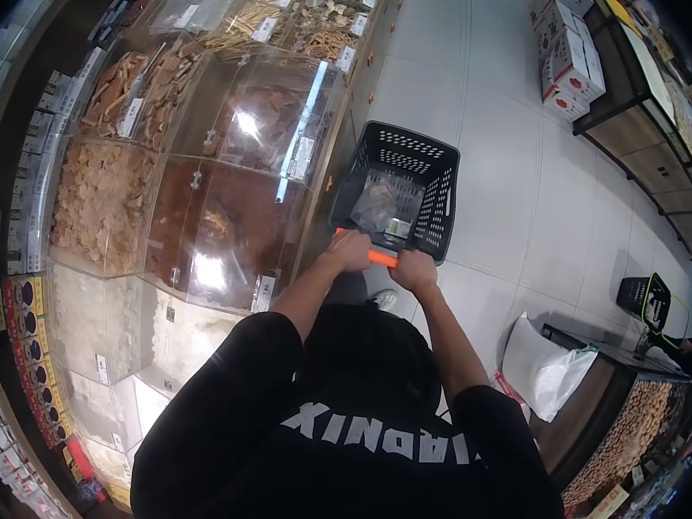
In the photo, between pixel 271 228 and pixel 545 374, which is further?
pixel 545 374

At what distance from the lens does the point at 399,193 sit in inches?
51.30

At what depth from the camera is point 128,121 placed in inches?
16.09

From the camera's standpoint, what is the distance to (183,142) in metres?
0.62

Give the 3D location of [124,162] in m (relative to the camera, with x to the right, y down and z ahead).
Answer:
(-0.542, -0.244, 0.454)

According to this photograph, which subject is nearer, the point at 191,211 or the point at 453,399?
the point at 453,399

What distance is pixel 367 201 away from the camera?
117.5cm

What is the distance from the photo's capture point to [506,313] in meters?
1.39

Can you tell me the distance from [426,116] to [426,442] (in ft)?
5.37

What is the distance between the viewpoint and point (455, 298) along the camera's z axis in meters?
1.46

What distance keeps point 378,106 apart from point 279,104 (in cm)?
95.7

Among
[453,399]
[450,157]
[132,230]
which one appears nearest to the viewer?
[453,399]

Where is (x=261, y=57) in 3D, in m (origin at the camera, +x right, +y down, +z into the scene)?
(-0.246, -0.605, 0.596)

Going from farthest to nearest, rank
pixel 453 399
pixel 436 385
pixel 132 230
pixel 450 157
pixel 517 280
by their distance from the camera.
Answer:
pixel 517 280
pixel 450 157
pixel 132 230
pixel 436 385
pixel 453 399

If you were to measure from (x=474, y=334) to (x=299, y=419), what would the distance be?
1490 millimetres

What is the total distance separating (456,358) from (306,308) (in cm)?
26.2

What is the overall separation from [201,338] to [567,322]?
2237 mm

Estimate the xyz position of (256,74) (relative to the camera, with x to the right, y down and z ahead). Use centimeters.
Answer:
(-29.5, -62.9, 70.6)

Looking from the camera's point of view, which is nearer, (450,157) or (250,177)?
(250,177)

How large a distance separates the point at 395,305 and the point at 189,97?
1256 mm

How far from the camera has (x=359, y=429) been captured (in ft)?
0.78

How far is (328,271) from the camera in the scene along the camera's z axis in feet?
1.65

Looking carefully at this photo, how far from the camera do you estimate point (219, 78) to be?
646 millimetres
